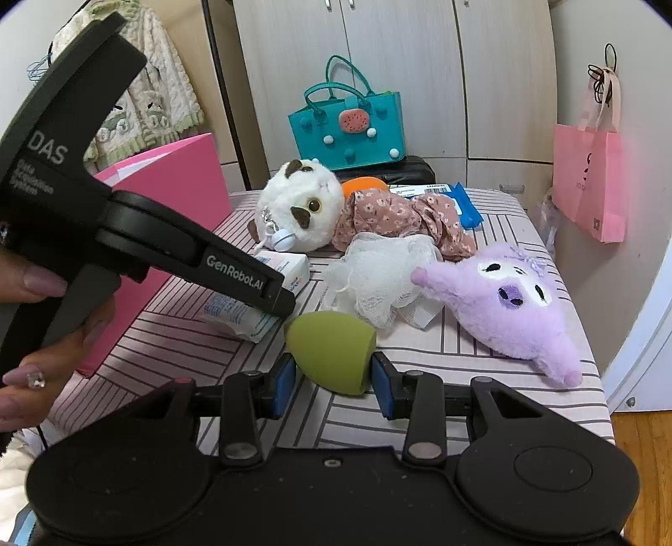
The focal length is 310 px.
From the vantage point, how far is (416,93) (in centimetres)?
83.1

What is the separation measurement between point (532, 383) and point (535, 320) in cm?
3.7

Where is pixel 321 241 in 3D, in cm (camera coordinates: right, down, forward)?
(-0.8, -3.9, 25.0)

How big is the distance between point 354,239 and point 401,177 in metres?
0.69

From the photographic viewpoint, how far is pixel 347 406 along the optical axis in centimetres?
15.5

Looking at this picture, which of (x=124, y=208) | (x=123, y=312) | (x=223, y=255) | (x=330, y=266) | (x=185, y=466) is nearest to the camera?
(x=185, y=466)

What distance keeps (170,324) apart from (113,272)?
13.7cm

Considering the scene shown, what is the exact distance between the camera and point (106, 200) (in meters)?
0.08

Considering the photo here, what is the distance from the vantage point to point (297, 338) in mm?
150

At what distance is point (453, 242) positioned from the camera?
0.22 metres

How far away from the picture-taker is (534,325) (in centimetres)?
13.8

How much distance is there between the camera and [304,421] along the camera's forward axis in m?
0.15

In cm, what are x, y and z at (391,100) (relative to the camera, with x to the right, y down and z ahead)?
(16.1, -51.3, 72.1)

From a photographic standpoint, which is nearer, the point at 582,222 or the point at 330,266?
the point at 330,266

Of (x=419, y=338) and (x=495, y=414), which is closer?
(x=495, y=414)

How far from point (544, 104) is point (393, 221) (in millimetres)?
1037

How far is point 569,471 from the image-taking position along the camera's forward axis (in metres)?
0.04

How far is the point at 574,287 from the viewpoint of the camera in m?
0.80

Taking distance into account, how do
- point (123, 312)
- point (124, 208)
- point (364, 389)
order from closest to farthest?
point (124, 208) < point (364, 389) < point (123, 312)

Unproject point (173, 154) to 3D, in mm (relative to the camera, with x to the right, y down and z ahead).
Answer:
(-162, -140, 271)

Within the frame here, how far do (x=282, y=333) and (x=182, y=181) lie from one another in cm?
20.9

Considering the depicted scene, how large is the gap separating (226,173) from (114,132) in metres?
0.56

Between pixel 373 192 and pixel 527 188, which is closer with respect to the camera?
pixel 373 192
